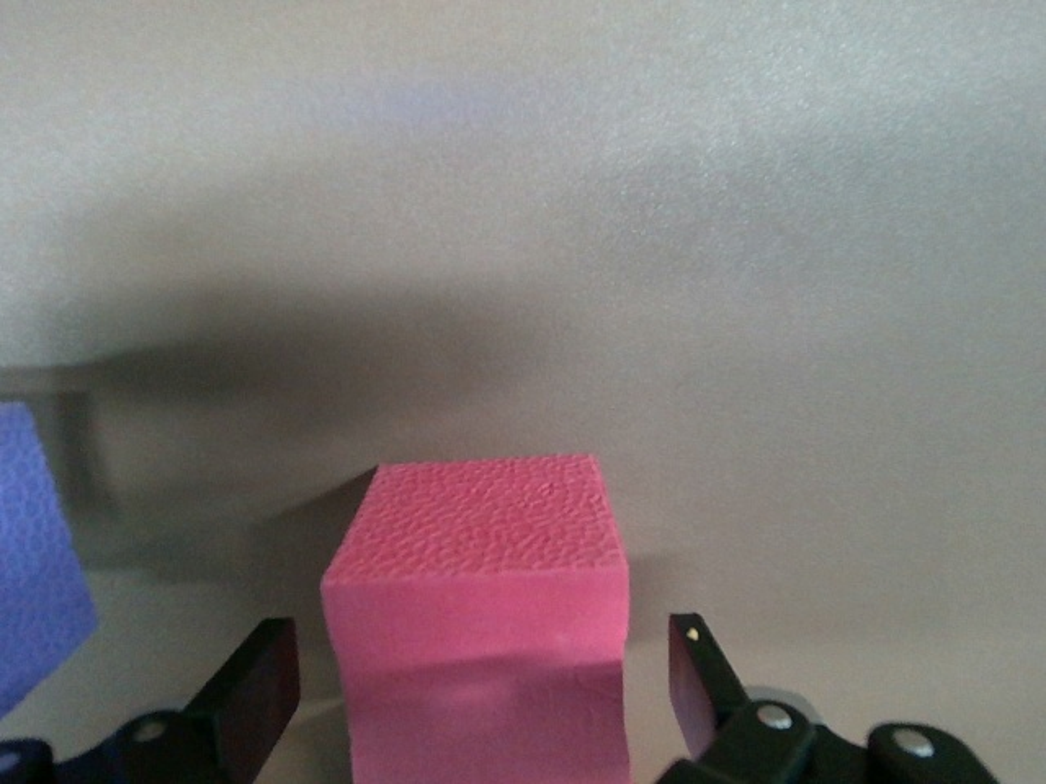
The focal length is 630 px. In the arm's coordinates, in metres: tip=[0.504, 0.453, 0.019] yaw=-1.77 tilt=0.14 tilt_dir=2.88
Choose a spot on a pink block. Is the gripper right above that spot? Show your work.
Pink block: at (478, 575)
Going straight down, the gripper lands at: (485, 624)
Offset right in the image ~ 0.002 m
Offset up in the image ~ 0.038 m
Image right, in the arm's axes = (cos(yaw), sin(yaw)) = (cos(-1.77), sin(-1.77)) = (-0.198, -0.980)
Image up, in the arm's axes = (-sin(yaw), cos(yaw)) = (0.980, -0.198)
Move = offset right * image right + offset up * image up = 0.002 * (-0.198, -0.980) + 0.038 * (0.980, -0.198) = (0.037, -0.009) m
Target = tip + move = (0.504, 0.453) + (0.037, -0.009) = (0.541, 0.444) m
Distance to move = sqrt(0.037**2 + (-0.009)**2) = 0.038 m
Lined up (within 0.02 m)? 0.038 >= 0.02, so no
